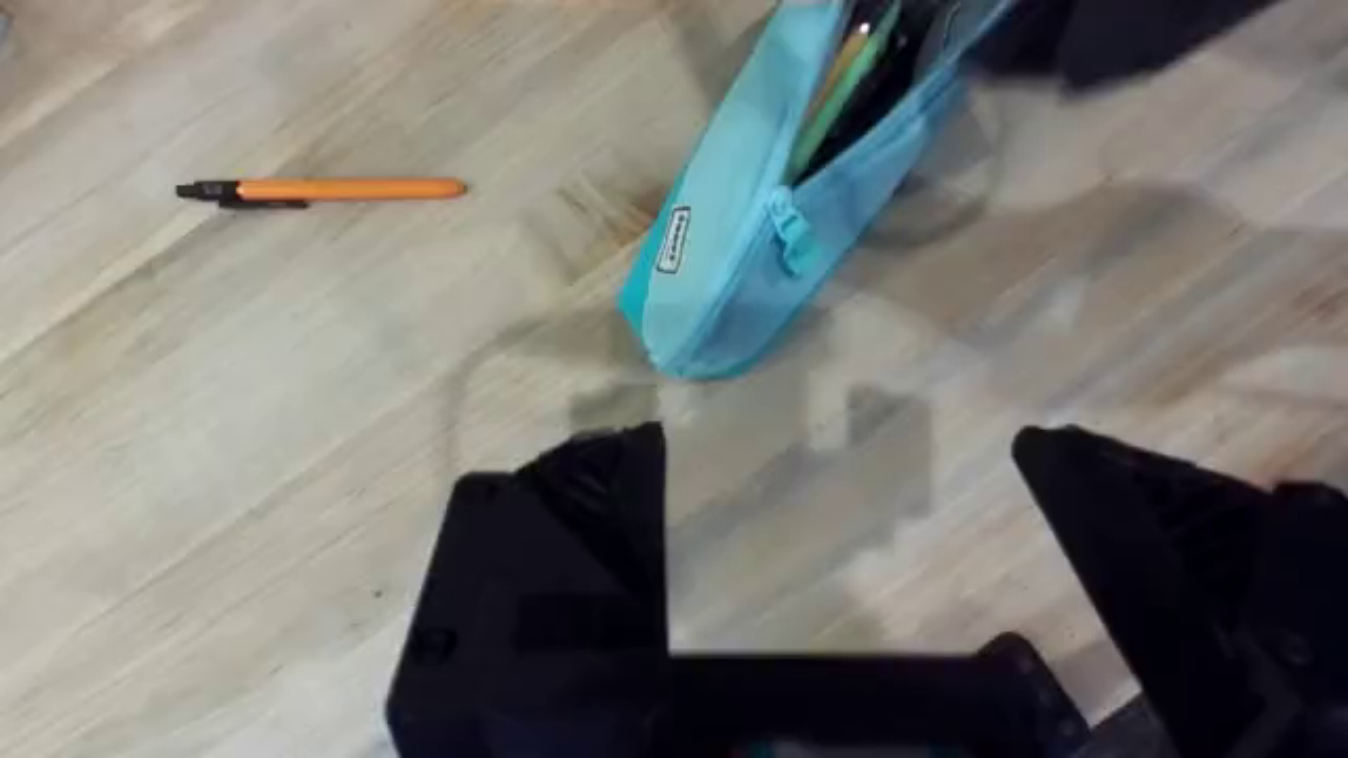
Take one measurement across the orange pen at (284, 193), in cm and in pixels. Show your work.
True size ≈ 14.7 cm
Edges: (178, 195), (464, 192)
Apparent size = √((464 − 178)² + (195 − 192)²) = 286 px
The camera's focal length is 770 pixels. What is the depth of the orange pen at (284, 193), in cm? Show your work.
Distance from the camera = focal length × true size / apparent size = 770 × 14.7 / 286 = 39.6 cm
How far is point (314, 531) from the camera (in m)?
0.404
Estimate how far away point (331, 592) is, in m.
0.404
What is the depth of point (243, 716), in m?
0.404
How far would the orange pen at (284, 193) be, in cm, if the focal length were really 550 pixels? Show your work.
Distance from the camera = focal length × true size / apparent size = 550 × 14.7 / 286 = 28.3 cm
